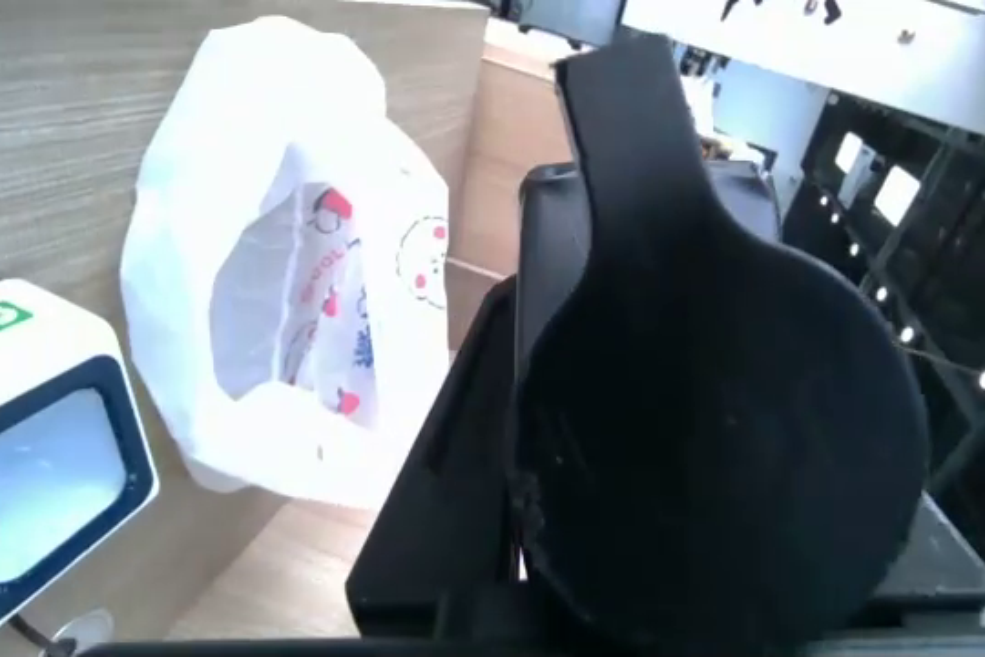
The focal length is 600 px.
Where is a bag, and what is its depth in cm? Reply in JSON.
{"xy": [289, 236], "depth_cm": 47.2}
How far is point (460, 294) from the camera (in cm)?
85.0
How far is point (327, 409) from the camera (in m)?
0.509
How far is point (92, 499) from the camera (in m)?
0.268
